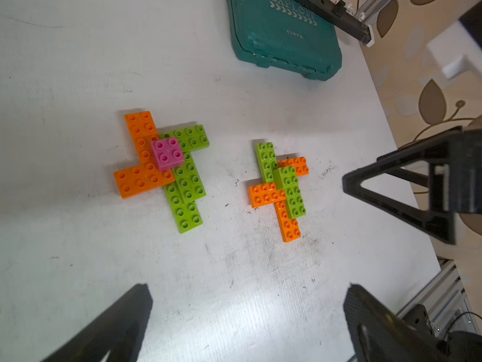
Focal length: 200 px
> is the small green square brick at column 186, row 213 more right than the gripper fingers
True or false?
False
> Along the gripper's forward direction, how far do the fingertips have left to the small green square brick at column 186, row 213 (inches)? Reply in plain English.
Roughly 6.3 in ahead of the tips.
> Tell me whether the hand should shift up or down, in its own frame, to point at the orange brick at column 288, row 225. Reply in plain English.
It's down in the gripper's frame.
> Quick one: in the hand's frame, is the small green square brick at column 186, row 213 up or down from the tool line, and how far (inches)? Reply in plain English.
Move 2.8 in down.
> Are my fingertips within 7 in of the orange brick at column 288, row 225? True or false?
False
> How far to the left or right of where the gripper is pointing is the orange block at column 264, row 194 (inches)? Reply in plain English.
About 1.0 in to the right, I think.
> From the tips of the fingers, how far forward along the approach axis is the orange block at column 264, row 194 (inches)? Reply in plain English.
Approximately 8.4 in.
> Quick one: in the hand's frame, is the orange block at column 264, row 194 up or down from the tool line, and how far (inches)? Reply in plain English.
Move the gripper 2.9 in down.
